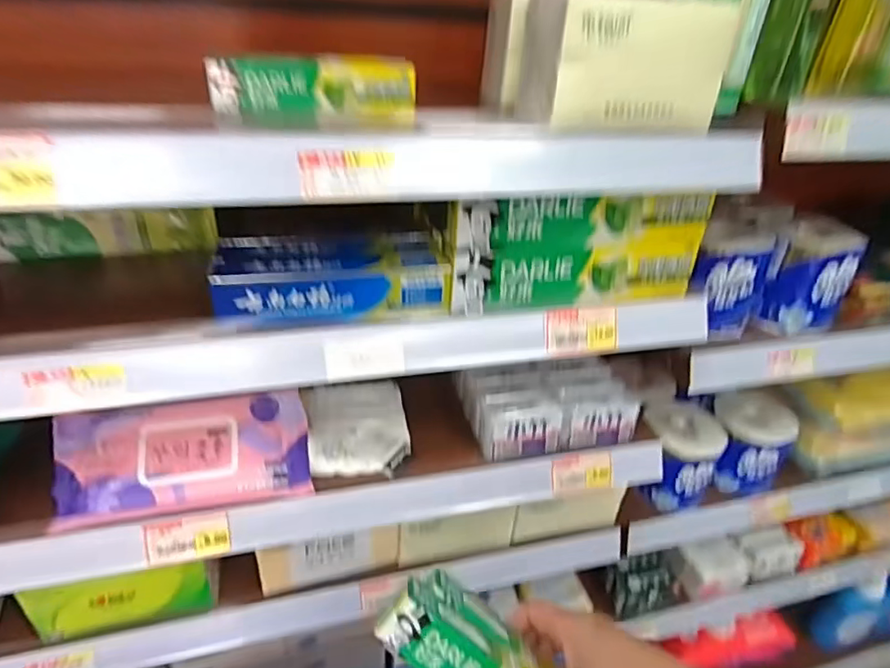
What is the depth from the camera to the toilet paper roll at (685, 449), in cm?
75.1
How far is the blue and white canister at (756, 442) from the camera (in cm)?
78.2
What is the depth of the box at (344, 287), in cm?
43.9
